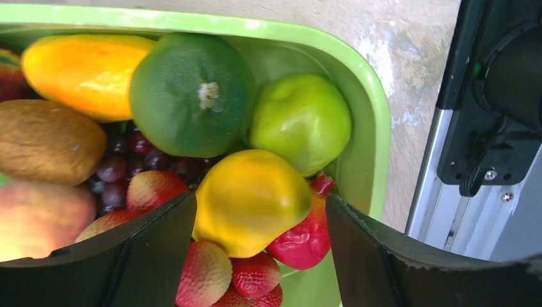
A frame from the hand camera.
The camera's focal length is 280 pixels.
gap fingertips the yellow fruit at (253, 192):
0.008 meters.
